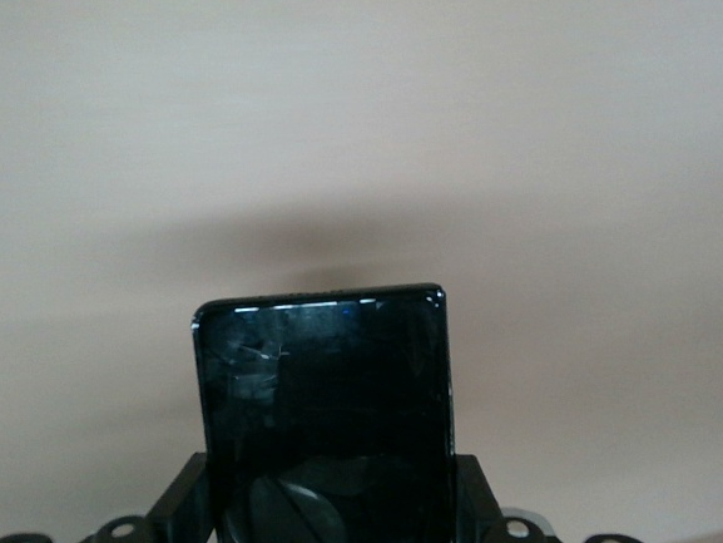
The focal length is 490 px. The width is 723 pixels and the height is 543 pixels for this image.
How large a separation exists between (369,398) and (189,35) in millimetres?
179

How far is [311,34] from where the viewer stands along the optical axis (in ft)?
0.736

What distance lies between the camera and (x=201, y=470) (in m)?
0.140

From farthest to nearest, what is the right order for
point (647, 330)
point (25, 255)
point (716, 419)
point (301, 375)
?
point (716, 419) > point (647, 330) > point (25, 255) > point (301, 375)

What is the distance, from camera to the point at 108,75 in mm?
216

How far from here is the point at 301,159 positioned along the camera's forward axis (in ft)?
0.772

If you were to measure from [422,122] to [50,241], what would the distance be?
0.608 ft

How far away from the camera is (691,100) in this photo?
0.259 m

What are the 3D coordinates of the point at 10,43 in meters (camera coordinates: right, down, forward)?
(-0.148, -0.096, 0.208)

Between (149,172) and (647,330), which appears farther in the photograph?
(647,330)

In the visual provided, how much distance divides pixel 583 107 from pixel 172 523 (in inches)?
10.06

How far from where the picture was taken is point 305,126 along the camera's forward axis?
23.2 cm

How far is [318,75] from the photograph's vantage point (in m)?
0.229

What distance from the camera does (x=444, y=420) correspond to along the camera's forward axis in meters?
0.136

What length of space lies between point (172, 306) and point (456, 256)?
148 millimetres

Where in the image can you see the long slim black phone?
[323,434]

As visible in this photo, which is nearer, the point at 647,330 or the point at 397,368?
the point at 397,368

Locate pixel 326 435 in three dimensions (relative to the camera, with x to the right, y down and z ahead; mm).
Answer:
(-10, 47, 136)
